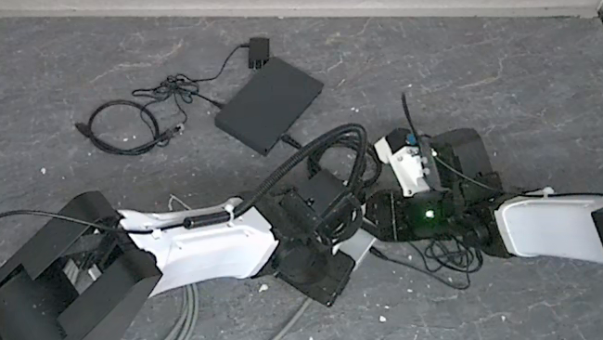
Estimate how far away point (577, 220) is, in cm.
60.0
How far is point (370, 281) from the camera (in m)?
0.920
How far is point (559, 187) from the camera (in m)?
1.011
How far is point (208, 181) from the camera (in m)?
1.020
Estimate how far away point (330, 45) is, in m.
1.193
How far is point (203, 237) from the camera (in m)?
0.577
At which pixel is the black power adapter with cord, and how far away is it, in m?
(259, 49), 1.172 m
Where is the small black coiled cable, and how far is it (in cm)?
(85, 126), 106.6 cm
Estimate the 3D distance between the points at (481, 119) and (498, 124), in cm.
2.6
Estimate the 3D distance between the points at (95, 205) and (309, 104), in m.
0.608
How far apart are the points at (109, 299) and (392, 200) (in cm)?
46.8
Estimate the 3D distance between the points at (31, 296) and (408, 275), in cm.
57.2
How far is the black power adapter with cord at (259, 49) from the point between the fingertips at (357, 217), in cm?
35.4
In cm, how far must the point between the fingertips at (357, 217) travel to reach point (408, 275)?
10.2
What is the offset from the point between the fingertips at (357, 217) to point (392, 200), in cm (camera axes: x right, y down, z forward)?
3.0, -4.4, -9.9
